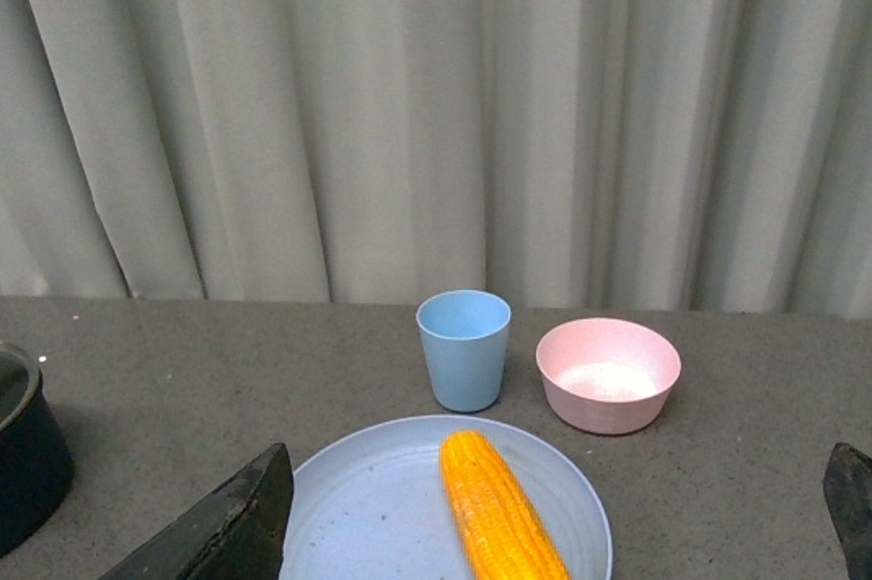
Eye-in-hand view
how much do we shift the wrist sideways to center the fingers on the plate near column 362, row 569
I need it in millimetres. Roughly is fine. Positive means left.
+90
Compute the distance along the gripper's forward axis from the finger tips to the corn near column 506, row 535. I need it in millimetres. Roughly is fine.
188
Determine if the end effector, advanced 430 millimeters along its pointing direction, would still be short of the plate near column 362, row 569.
nope
